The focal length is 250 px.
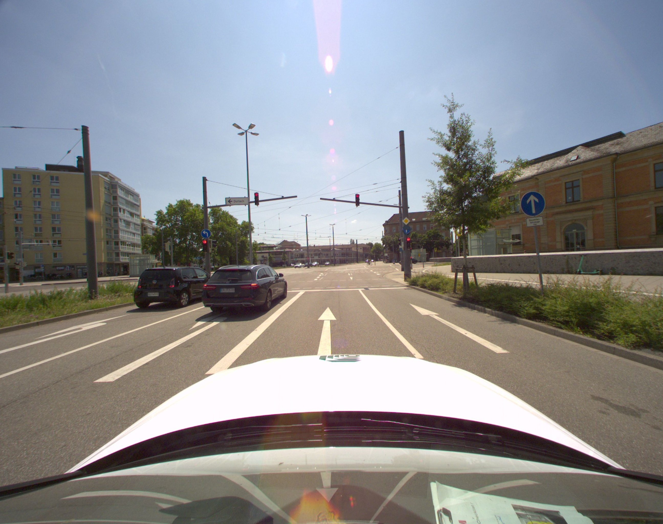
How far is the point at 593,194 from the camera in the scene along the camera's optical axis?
87.0 feet

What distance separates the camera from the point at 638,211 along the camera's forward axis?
79.8 ft

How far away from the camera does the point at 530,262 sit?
17.2m

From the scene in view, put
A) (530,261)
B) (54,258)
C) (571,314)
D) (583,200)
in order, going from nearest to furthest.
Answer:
(571,314) < (530,261) < (583,200) < (54,258)

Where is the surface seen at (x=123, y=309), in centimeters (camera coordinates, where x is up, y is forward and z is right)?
(-171, 882, -757)

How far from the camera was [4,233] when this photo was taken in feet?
166

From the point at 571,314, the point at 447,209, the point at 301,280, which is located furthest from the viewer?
the point at 301,280

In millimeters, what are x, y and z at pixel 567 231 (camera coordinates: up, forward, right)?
(3806, 33061, 30815)

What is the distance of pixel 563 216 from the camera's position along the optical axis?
93.7ft

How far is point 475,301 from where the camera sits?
8.28 meters

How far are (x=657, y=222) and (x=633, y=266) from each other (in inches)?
944

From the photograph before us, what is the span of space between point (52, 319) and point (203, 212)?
77.0m

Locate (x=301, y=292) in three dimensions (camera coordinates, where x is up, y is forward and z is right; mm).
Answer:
(-1635, 12722, -1760)

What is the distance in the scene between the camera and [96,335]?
5520 millimetres

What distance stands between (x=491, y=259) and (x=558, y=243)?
16.7 m

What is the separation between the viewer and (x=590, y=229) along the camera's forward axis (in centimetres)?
2666

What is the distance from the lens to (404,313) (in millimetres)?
7300

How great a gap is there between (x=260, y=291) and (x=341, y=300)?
387cm

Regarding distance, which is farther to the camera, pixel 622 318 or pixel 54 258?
pixel 54 258

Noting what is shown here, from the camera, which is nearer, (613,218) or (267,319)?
(267,319)

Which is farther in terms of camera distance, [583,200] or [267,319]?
[583,200]

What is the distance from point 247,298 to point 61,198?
74221 millimetres

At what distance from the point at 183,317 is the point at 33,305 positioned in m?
6.03
